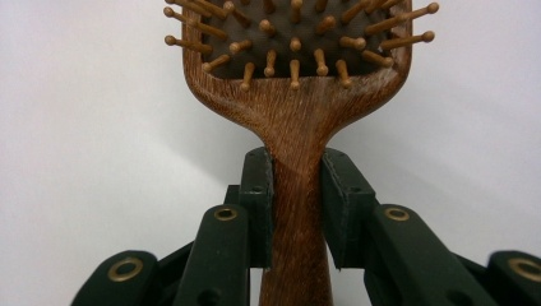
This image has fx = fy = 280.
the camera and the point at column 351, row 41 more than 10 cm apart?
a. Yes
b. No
b

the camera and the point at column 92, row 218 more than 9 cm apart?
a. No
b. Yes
b

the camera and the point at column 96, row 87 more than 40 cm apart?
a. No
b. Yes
a

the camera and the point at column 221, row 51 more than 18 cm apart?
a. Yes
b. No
b

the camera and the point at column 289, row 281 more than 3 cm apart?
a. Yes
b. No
a

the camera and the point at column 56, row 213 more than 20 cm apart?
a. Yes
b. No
b

